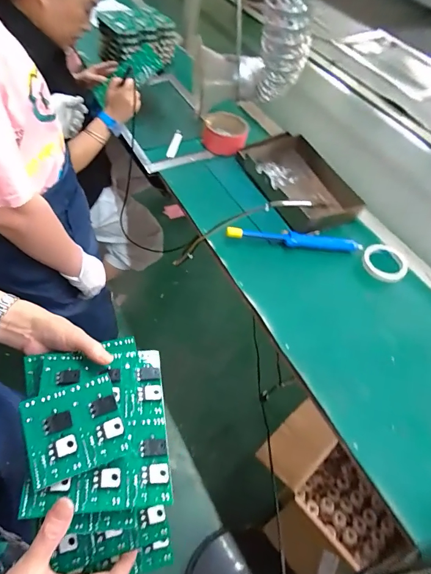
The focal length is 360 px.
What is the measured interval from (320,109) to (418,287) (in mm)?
818

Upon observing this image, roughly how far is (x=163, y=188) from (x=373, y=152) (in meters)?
0.798

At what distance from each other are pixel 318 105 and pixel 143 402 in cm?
133.2

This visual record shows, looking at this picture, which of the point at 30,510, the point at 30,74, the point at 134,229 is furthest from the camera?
the point at 134,229

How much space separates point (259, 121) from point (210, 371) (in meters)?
0.966

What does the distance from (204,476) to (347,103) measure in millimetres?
1415

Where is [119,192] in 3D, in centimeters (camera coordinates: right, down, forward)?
(-36.6, -35.4, 128.6)

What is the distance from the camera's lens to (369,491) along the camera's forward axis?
130.2 cm

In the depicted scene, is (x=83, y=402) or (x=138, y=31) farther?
(x=138, y=31)

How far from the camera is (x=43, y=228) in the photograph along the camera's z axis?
524mm

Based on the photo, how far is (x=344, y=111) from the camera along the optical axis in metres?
1.349

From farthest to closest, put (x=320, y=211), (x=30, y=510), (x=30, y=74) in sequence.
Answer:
(x=320, y=211), (x=30, y=74), (x=30, y=510)

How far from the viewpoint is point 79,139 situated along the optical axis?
0.907 metres

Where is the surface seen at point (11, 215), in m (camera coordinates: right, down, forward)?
(-0.291, -0.102, 0.472)

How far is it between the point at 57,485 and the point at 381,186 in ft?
4.321

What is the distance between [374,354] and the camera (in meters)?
0.756

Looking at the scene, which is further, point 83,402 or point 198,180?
point 198,180

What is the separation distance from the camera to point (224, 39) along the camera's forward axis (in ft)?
4.829

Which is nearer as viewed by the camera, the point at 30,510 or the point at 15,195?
the point at 30,510

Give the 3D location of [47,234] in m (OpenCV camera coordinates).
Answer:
(-0.269, -0.084, 0.537)

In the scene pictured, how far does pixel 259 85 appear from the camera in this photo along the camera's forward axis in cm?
103.7

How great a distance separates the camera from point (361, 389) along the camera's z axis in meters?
0.709

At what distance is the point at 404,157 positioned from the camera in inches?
51.38
